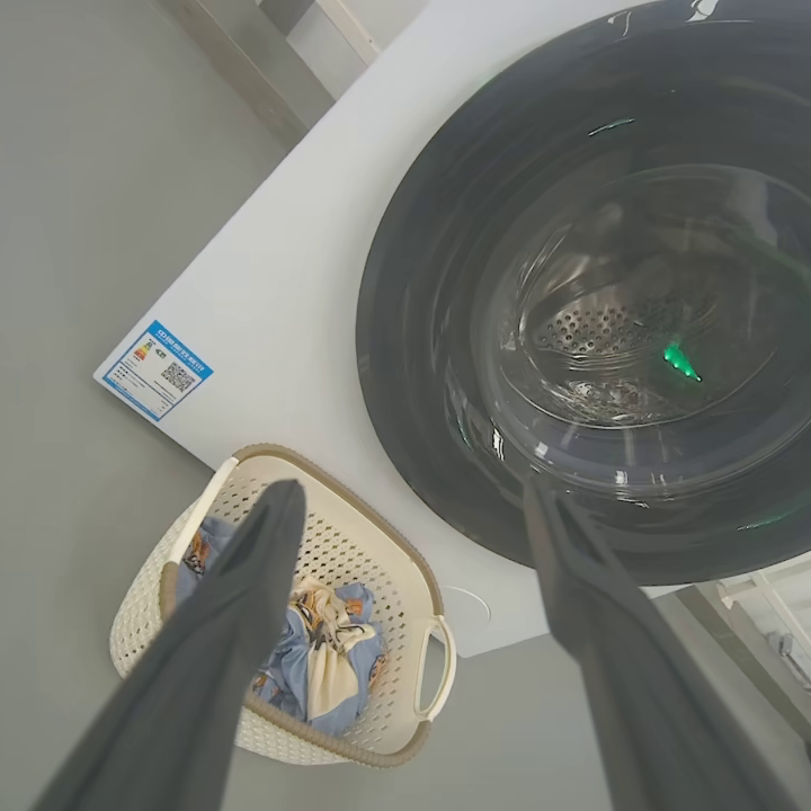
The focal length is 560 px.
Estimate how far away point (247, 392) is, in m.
0.520
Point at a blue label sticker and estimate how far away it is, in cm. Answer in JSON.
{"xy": [157, 373], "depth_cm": 51.9}
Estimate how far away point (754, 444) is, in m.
0.503
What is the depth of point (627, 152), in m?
0.366
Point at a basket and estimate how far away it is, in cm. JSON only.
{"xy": [353, 544], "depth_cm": 60.3}
